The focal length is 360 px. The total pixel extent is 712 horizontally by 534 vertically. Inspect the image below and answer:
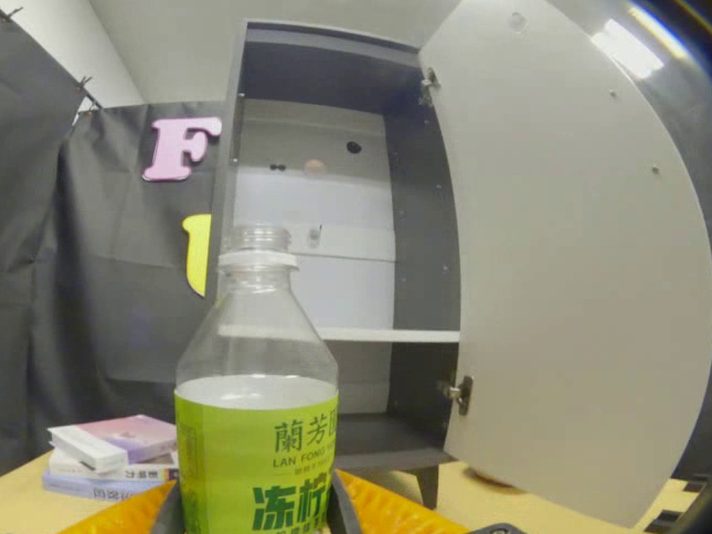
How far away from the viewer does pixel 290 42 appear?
22.28 inches

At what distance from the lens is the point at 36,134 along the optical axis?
29.90 inches

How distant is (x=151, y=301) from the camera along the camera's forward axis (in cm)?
88.1

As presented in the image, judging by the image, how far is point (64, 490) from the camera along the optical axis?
0.30 m

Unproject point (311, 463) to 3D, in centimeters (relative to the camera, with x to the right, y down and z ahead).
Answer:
(-1.0, 7.2, 9.7)

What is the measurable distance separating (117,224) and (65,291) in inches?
11.99

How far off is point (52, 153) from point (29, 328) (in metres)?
0.74

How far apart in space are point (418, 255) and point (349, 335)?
0.33m

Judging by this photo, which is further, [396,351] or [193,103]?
[193,103]

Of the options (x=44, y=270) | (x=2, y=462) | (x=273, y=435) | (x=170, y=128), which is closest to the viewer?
(x=273, y=435)

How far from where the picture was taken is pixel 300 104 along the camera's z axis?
83.5 cm

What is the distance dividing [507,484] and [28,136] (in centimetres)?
171.3

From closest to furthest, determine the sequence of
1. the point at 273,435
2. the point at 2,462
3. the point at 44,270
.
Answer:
the point at 273,435 < the point at 2,462 < the point at 44,270

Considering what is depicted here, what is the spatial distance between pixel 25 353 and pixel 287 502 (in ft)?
3.66

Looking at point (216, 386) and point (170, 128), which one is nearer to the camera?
point (216, 386)

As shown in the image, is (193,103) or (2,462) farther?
(193,103)

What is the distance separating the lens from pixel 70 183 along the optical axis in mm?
884

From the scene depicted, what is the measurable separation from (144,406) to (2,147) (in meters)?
1.03

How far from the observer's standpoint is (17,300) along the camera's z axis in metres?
0.66

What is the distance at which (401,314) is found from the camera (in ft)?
2.45

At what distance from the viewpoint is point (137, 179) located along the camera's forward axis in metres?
1.02

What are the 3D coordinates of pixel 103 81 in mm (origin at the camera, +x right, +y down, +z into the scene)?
(-1570, -1552, 1645)

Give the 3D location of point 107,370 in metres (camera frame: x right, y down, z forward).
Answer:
(-0.686, 0.335, 0.772)
